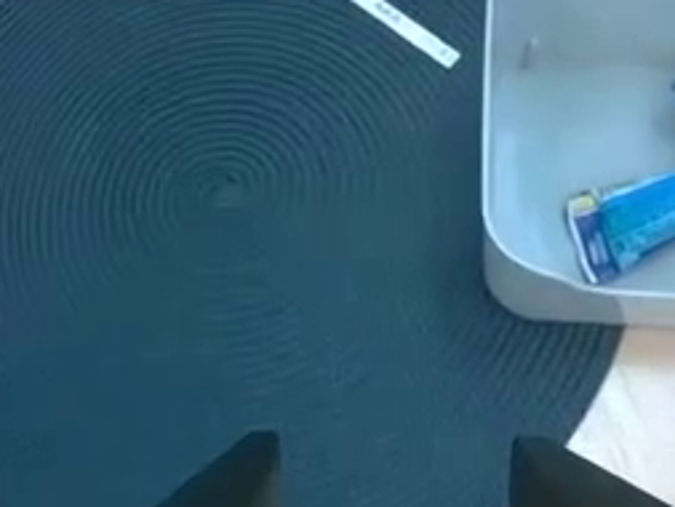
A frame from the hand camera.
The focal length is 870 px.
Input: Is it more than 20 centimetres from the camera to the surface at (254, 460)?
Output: no
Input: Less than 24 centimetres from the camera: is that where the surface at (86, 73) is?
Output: no
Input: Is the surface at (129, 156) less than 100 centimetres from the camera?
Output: yes
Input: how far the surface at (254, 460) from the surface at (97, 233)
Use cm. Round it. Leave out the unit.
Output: 34
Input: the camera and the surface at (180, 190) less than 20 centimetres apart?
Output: no
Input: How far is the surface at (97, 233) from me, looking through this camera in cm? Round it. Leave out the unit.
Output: 42
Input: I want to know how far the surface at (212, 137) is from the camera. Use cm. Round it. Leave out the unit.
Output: 43
